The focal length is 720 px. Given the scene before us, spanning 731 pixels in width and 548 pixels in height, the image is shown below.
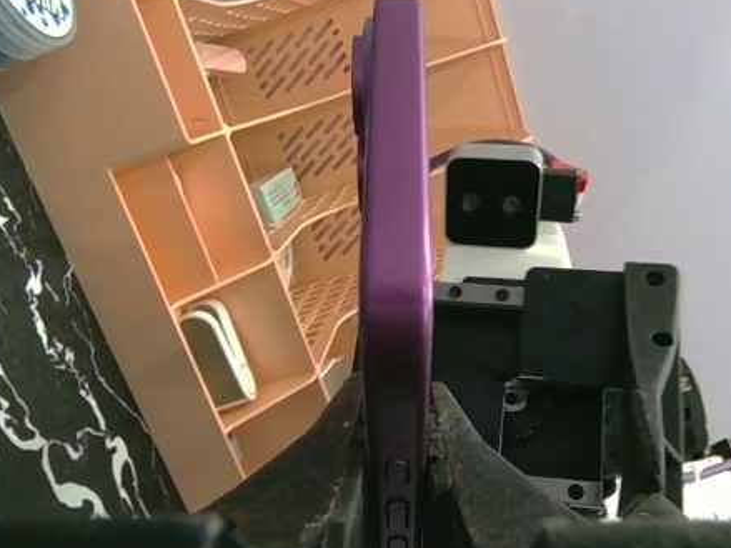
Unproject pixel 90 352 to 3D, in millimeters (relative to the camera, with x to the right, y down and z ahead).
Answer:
(-146, 42, 393)

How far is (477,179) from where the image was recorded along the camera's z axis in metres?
0.31

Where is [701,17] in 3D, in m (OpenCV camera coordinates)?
(0.298, -0.227, 0.626)

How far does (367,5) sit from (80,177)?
35.0 centimetres

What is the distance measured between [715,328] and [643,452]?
0.58 meters

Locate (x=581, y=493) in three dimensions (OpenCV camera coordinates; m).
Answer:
(0.083, 0.084, 0.266)

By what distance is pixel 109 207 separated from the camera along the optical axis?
0.39m

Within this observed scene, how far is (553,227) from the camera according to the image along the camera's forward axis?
32.5cm

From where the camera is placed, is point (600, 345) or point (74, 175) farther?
point (74, 175)

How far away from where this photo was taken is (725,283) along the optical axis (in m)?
0.70

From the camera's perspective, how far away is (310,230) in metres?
0.70

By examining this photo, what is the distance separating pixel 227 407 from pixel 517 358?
21.5cm

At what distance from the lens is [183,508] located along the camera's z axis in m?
0.43

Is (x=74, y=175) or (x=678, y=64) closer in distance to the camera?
(x=74, y=175)

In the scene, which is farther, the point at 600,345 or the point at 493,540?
the point at 600,345

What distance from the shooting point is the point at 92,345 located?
397 millimetres

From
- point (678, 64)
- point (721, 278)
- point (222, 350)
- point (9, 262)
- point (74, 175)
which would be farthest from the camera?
point (721, 278)

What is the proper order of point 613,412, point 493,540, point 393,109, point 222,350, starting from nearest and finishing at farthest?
point 493,540
point 393,109
point 613,412
point 222,350

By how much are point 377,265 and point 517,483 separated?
0.03 meters

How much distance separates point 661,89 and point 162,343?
0.50 meters

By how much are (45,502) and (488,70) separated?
0.50 meters

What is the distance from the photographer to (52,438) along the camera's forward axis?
34.2 centimetres

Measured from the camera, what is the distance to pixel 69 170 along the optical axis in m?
0.39
